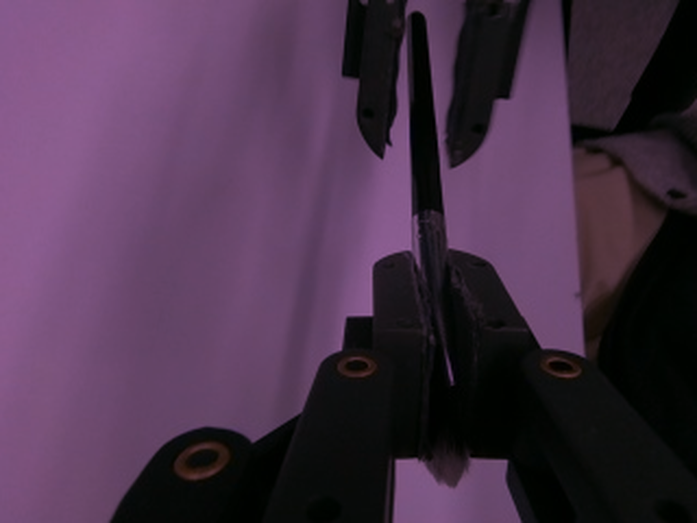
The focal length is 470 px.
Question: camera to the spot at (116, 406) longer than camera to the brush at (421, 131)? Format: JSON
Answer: {"answer": true}

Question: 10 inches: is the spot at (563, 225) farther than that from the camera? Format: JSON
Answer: {"answer": false}

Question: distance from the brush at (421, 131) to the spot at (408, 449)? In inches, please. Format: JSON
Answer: {"answer_in": 3.2}

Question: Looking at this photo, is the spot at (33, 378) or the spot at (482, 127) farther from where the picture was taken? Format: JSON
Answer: {"answer": "spot at (33, 378)"}

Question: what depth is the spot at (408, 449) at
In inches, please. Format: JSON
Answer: {"answer_in": 3.1}

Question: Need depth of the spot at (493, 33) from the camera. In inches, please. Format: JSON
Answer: {"answer_in": 4.4}

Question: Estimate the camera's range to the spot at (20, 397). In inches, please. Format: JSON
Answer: {"answer_in": 7.2}

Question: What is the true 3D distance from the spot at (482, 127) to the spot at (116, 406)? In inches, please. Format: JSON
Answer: {"answer_in": 6.4}

